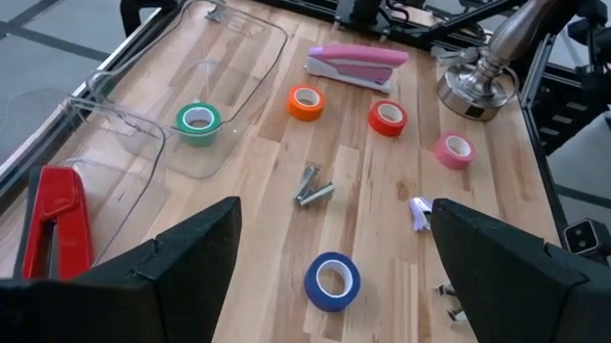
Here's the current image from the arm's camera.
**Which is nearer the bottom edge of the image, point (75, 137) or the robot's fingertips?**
the robot's fingertips

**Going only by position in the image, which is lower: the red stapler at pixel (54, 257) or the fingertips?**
the red stapler at pixel (54, 257)

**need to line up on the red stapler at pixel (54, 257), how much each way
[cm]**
left 25.5 centimetres, then down 14.1 centimetres

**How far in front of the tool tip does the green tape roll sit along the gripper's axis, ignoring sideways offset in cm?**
38.2 centimetres

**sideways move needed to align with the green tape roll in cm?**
left 17.0 centimetres

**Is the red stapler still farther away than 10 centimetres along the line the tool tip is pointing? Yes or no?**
yes

